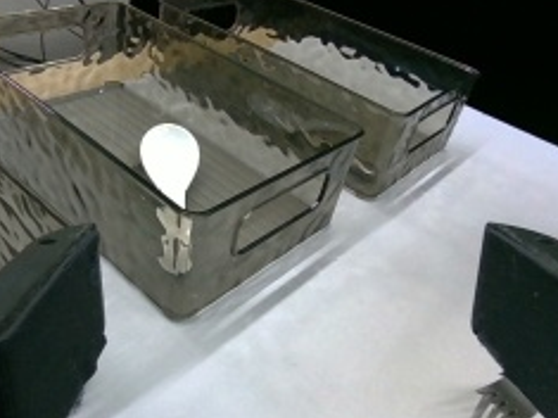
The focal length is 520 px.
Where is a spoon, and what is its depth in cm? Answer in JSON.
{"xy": [169, 150], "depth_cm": 37.1}
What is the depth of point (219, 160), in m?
0.409
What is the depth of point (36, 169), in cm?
32.1
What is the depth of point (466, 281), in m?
0.345
